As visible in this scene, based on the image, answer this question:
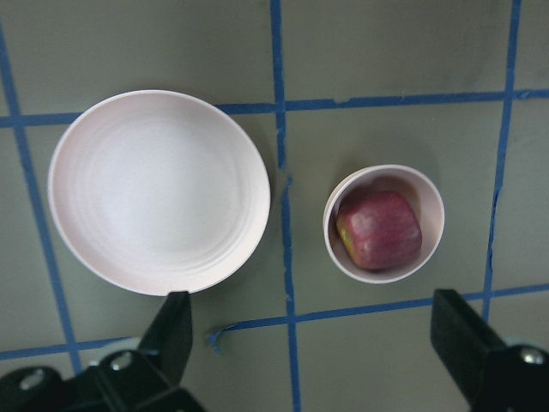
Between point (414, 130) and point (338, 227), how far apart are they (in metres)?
0.132

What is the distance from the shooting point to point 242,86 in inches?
14.88

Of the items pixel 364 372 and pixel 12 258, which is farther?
pixel 364 372

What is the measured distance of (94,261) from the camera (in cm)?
37.9

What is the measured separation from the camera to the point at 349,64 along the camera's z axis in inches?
15.26

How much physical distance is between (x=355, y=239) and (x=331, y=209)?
0.119ft

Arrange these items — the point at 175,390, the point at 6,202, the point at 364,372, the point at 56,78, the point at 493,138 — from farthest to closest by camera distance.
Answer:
the point at 364,372 > the point at 493,138 > the point at 6,202 > the point at 56,78 > the point at 175,390

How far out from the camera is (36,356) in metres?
0.423

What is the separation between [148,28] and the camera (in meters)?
0.353

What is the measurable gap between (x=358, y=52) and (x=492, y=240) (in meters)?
0.267

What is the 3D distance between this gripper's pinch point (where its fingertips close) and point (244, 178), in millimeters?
246

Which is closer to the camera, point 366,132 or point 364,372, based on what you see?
point 366,132

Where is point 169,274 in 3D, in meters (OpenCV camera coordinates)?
(-0.113, 0.070, 0.405)

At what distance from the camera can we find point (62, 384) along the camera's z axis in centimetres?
9.8

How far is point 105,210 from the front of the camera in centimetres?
38.5

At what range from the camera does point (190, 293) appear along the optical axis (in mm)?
401

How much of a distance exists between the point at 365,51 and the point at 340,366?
35.7cm

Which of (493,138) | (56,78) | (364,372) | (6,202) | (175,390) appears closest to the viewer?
(175,390)

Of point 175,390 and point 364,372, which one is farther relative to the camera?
point 364,372

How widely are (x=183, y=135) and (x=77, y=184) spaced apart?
4.19 inches

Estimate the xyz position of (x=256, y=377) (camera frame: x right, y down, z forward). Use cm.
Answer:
(-3.0, 20.2, 46.9)

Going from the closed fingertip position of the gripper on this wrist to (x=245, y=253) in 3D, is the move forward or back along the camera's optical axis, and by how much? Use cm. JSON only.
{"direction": "forward", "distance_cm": 23.8}

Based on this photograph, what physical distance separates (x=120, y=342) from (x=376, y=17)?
1.382 feet

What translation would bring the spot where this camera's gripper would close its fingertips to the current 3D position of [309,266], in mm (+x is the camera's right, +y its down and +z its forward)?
(19, 29, 282)

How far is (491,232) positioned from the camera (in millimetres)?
464

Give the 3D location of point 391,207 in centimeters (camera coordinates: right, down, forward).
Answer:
(10.2, 0.3, 37.2)

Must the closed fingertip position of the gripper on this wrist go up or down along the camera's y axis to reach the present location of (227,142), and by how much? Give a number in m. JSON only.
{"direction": "up", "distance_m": 0.097}
